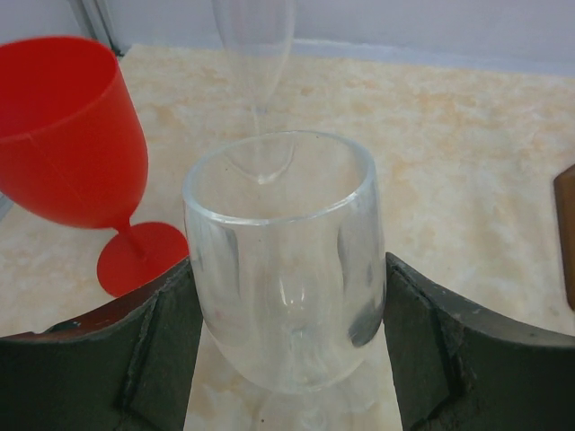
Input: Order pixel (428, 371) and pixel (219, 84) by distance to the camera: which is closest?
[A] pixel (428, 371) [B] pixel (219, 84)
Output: A
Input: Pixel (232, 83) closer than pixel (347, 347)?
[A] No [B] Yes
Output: A
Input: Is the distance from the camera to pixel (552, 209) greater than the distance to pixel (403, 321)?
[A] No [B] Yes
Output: B
